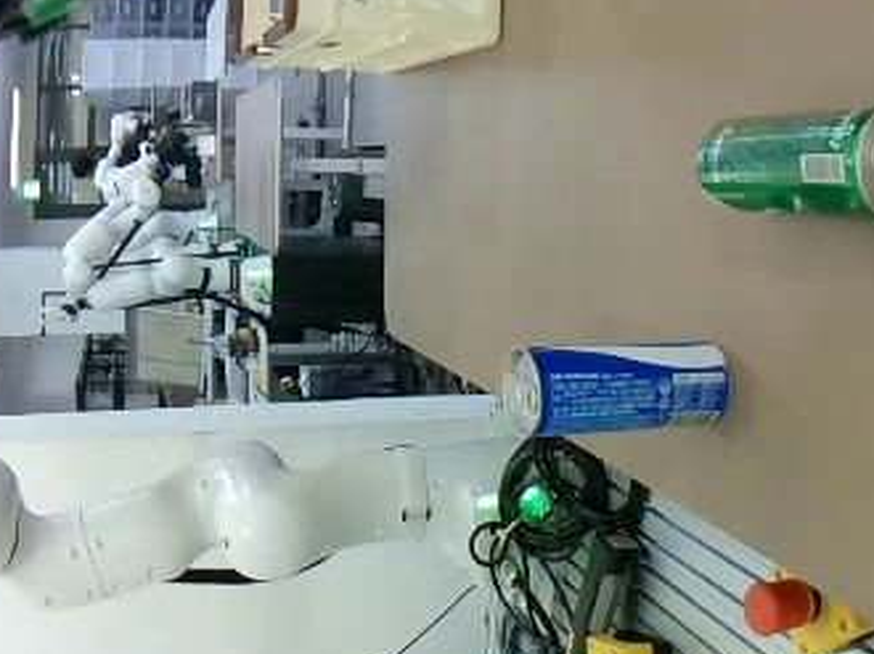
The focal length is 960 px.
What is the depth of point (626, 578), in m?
0.949
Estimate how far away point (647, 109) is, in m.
0.637
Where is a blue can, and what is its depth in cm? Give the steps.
Location: (615, 393)
Edges: (504, 393), (729, 385)
Apparent span = sqrt((729 - 504)**2 + (393 - 385)**2) = 225 px
Physical span ~ 13.8 cm
Depth = focal length * physical span / apparent span = 960 * 13.8 / 225 = 58.9 cm
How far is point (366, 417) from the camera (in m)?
2.107
